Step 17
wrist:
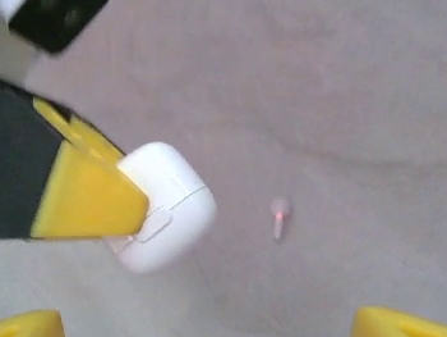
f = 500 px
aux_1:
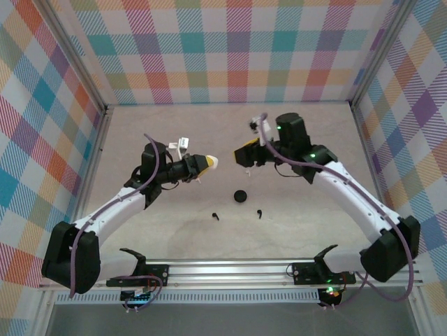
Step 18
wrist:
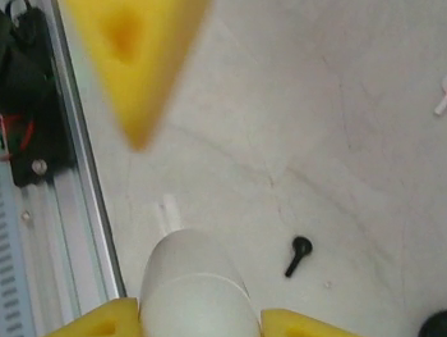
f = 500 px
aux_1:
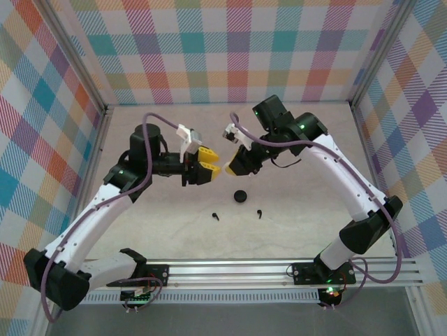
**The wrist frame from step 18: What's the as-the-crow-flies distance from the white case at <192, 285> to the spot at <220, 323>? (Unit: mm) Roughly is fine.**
9

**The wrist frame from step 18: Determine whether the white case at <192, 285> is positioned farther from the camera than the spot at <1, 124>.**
No

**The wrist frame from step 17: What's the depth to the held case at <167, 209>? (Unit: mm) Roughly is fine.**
183

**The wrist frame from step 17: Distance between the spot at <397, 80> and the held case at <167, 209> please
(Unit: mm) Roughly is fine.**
303

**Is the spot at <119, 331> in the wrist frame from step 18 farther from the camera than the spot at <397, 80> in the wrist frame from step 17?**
No

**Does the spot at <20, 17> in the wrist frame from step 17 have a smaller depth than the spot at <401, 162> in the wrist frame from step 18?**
Yes

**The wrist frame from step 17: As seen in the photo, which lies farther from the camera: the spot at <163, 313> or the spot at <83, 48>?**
spot at <83, 48>

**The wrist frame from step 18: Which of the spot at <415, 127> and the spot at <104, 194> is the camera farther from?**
spot at <104, 194>

